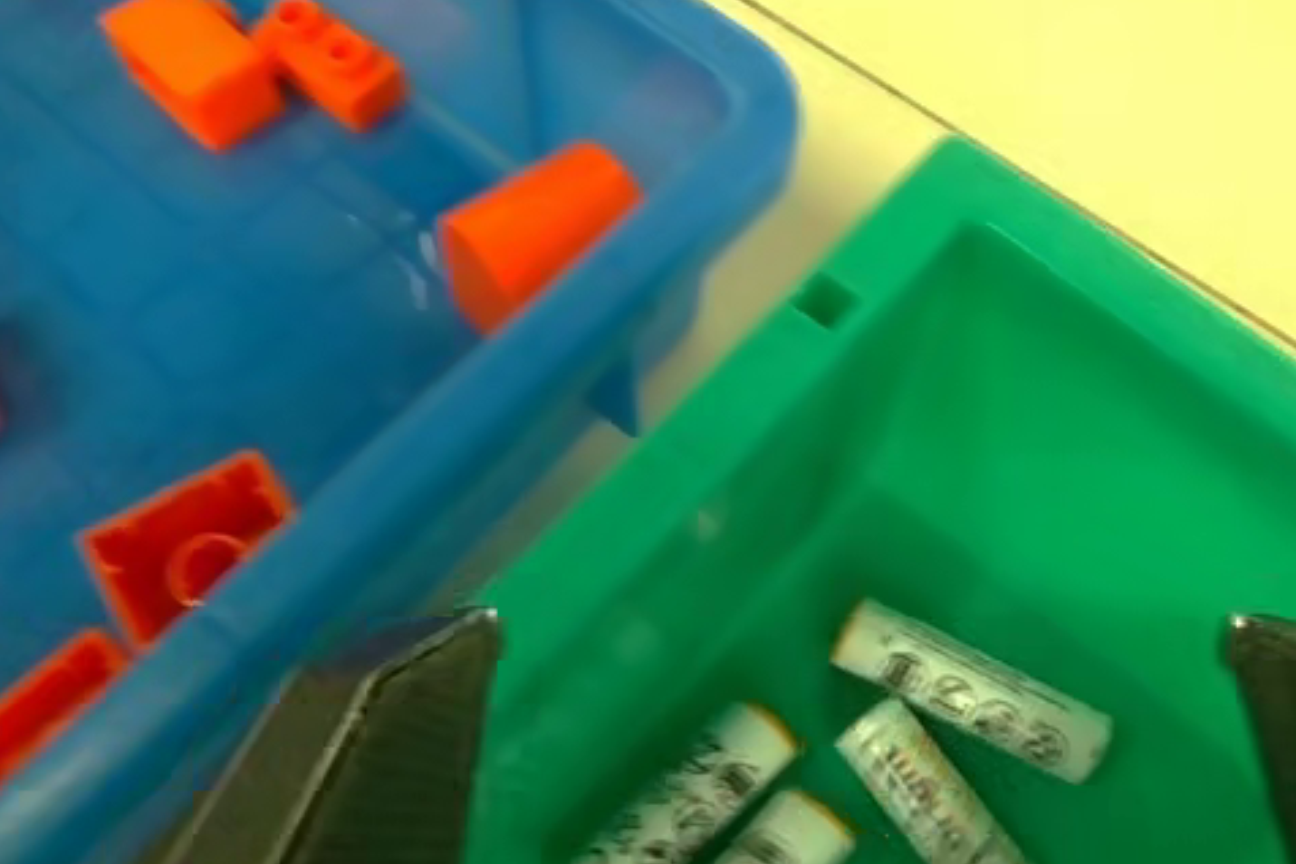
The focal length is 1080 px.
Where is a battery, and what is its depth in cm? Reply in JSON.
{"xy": [887, 648], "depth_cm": 20.1}
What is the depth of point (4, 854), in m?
0.120
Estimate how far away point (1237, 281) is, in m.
0.253
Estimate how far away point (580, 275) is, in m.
0.156
